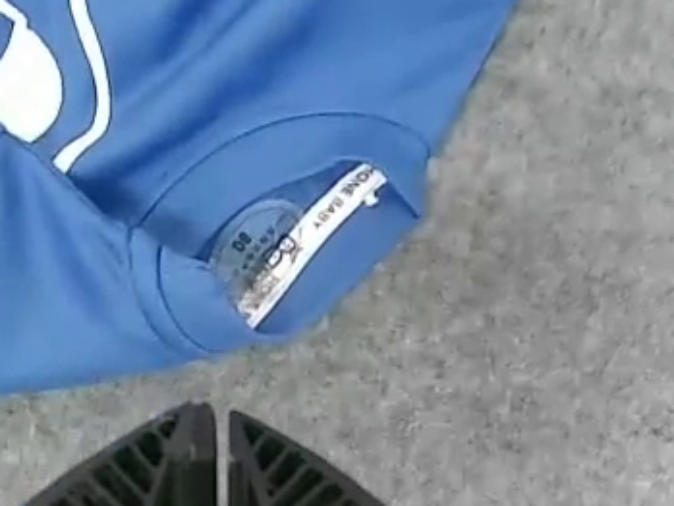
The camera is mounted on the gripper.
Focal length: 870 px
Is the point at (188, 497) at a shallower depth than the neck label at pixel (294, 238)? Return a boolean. true
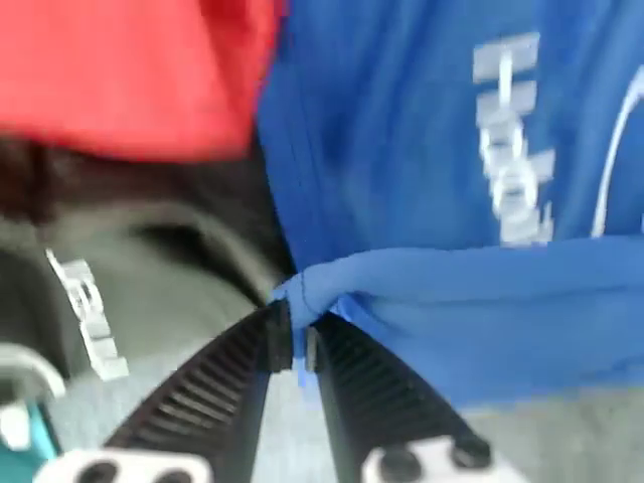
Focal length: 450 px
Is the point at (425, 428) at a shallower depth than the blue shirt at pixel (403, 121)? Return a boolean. true
